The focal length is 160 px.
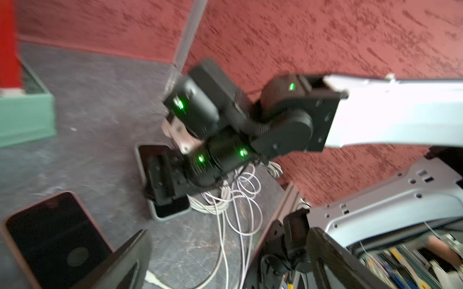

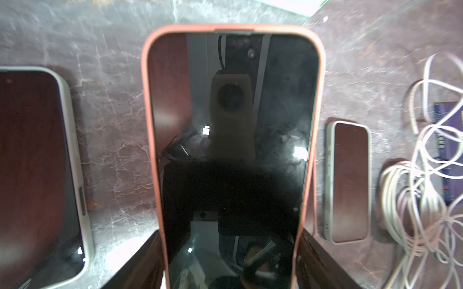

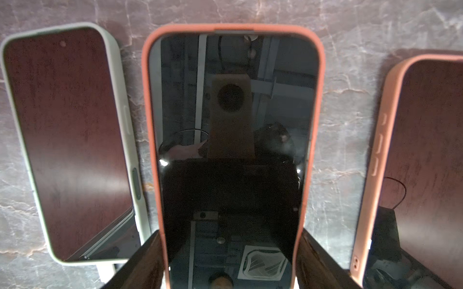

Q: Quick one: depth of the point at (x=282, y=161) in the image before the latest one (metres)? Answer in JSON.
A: {"value_m": 0.079}
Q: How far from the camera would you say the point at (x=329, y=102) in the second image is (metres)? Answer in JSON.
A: {"value_m": 0.233}
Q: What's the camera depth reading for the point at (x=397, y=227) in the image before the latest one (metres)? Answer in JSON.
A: {"value_m": 0.243}
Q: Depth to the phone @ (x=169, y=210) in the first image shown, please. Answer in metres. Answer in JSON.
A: {"value_m": 0.288}
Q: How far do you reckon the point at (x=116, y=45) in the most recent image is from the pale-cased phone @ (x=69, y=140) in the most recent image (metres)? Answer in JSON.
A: {"value_m": 0.067}
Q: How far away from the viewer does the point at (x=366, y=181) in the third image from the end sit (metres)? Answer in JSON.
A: {"value_m": 0.518}
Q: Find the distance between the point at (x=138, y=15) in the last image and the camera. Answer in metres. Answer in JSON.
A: {"value_m": 0.107}
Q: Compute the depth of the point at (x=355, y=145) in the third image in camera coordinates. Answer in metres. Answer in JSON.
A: {"value_m": 0.112}
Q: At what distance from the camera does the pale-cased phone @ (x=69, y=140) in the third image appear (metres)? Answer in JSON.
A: {"value_m": 0.108}
